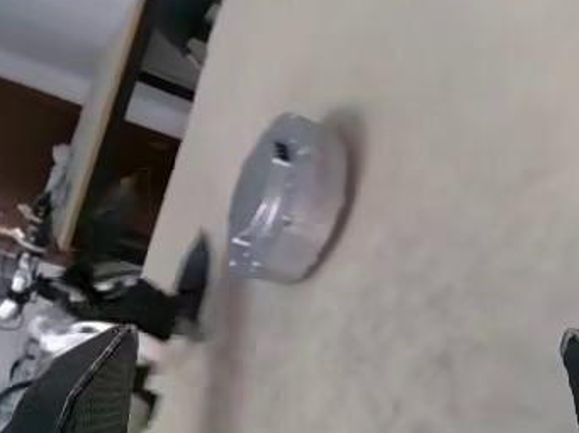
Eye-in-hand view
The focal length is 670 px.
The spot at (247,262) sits 35.2 cm from the camera.
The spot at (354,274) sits 30.8 cm from the camera.
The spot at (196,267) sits 52.3 cm from the camera.
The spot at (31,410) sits 7.7 cm from the camera.
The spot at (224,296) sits 45.5 cm from the camera.
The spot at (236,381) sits 39.6 cm from the camera.
